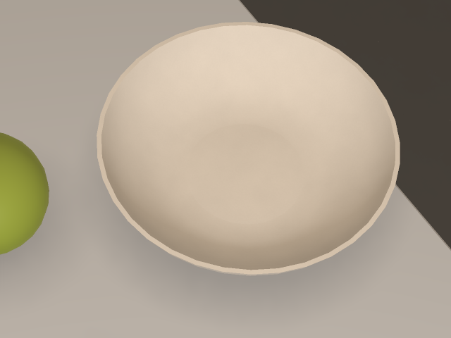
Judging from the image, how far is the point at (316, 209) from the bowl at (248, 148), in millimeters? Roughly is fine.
66 millimeters.
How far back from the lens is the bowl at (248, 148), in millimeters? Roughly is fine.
748 millimeters.
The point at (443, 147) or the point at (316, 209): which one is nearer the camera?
The point at (316, 209).
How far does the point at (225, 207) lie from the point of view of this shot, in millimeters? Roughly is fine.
721 millimeters.
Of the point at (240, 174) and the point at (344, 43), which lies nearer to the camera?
The point at (240, 174).
